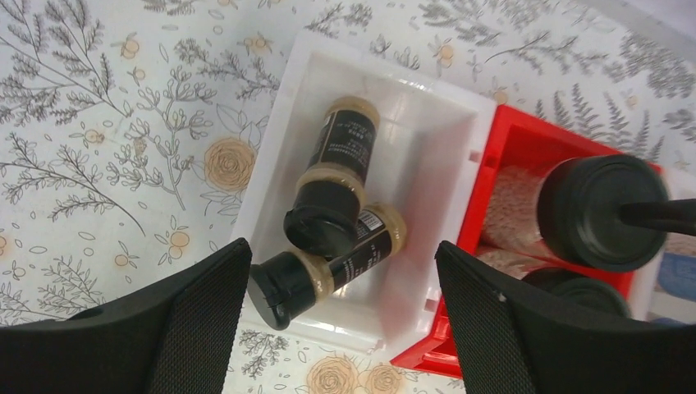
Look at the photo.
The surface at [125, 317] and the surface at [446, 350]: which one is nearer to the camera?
The surface at [125, 317].
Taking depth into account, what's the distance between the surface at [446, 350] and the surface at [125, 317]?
Around 8.7 in, point to point.
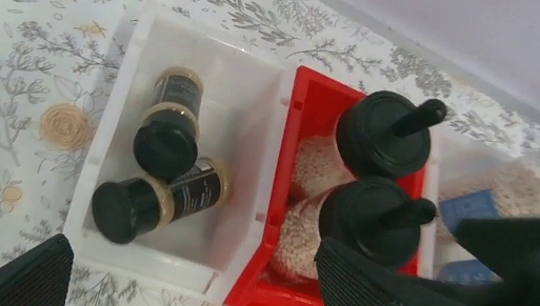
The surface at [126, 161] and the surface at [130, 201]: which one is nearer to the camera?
The surface at [130, 201].
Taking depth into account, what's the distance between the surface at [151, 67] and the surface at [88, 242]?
Around 6.0 in, point to point.
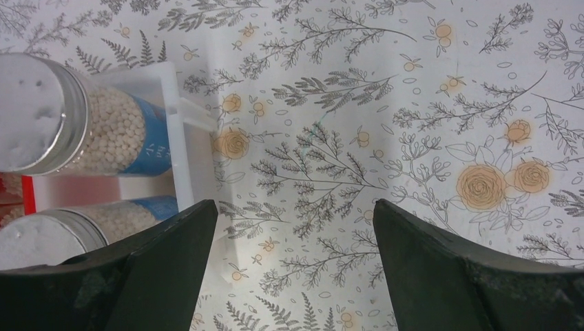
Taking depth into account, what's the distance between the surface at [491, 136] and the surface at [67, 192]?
Around 13.9 in, point to point.
